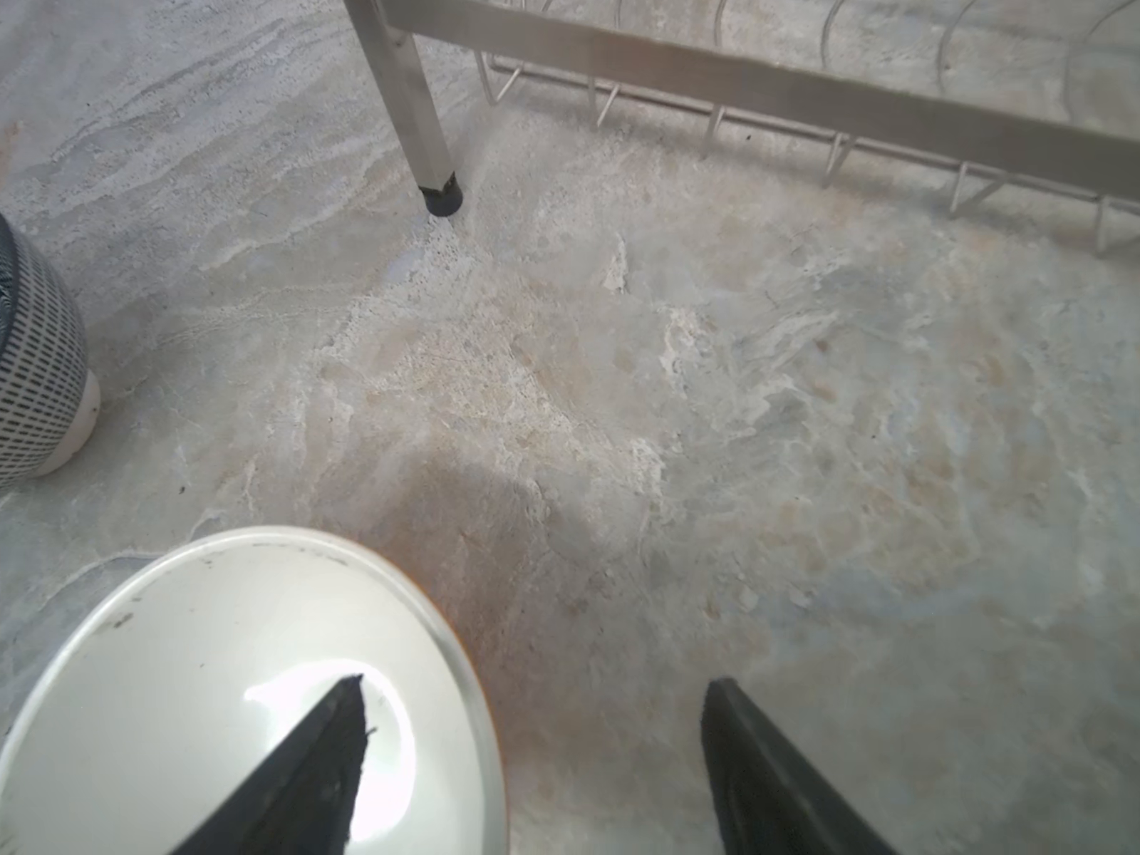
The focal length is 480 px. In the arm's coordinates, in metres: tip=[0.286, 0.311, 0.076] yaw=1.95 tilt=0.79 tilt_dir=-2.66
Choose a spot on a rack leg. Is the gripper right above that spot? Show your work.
Rack leg: pixel (387, 45)
Where the gripper would land: (548, 660)
Gap right in the image ~ -0.042 m
Gap up in the image ~ 0.167 m
Image right, in the arm's axes = (cos(yaw), sin(yaw)) = (cos(1.95), sin(1.95)) = (-0.370, 0.929)
Image up, in the arm's axes = (-sin(yaw), cos(yaw)) = (-0.929, -0.370)
Move = gap right * image right + gap up * image up = -0.042 * (-0.370, 0.929) + 0.167 * (-0.929, -0.370) = (-0.140, -0.101) m
Target = tip + move = (0.286, 0.311) + (-0.140, -0.101) = (0.146, 0.210) m
Length of the move = sqrt((-0.140)**2 + (-0.101)**2) = 0.173 m
Lined up (within 0.02 m)? 0.173 >= 0.02, so no
